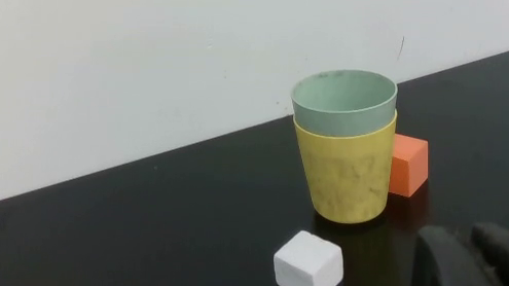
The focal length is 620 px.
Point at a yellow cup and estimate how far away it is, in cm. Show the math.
Location: (347, 168)
Edge pixels: (306, 174), (390, 167)
Span in pixels = √((390 - 306)² + (174 - 167)²) = 84 px
True span ≈ 6.4 cm
Distance = focal length × true span / span in pixels = 620 × 6.4 / 84 = 47.2 cm
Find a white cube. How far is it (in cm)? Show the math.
Location: (307, 262)
Edge pixels: (277, 251), (339, 282)
Span in pixels = √((339 - 277)² + (282 - 251)²) = 69 px
True span ≈ 4.8 cm
Distance = focal length × true span / span in pixels = 620 × 4.8 / 69 = 43.1 cm
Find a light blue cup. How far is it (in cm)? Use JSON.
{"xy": [339, 103], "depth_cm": 51.6}
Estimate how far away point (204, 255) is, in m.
0.491
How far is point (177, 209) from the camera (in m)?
0.556
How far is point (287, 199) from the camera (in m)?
0.549
